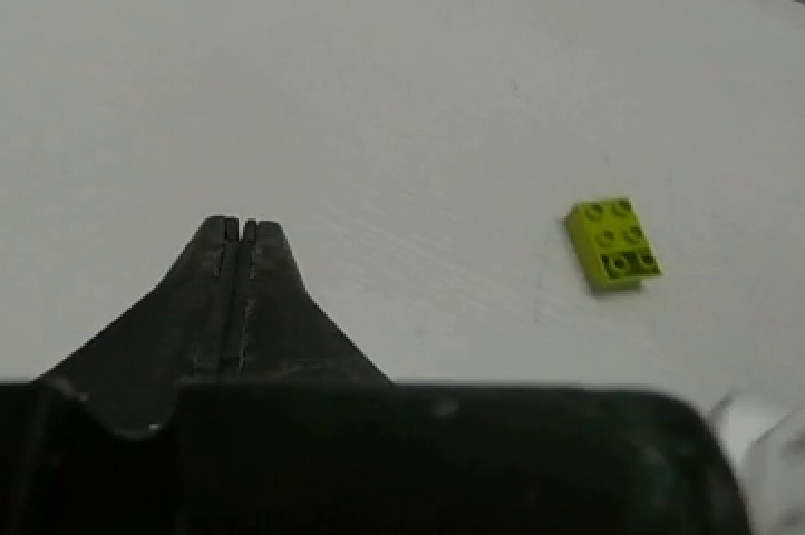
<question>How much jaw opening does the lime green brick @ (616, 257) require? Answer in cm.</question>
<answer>3.7 cm</answer>
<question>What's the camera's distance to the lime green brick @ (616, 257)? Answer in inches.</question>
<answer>17.9 in</answer>
